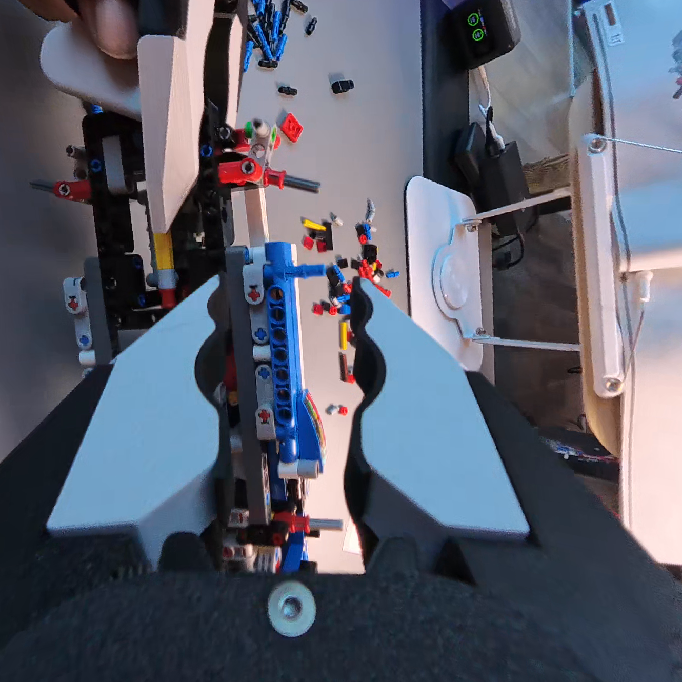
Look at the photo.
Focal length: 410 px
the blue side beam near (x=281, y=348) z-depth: 16.0 cm
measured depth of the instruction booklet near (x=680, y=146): 33.7 cm
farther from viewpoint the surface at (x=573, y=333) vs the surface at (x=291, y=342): the surface at (x=573, y=333)
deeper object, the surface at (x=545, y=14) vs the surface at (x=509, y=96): the surface at (x=545, y=14)
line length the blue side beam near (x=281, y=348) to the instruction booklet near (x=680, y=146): 36.2 cm
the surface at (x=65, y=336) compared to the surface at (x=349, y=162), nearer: the surface at (x=65, y=336)
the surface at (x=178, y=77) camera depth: 12.7 cm
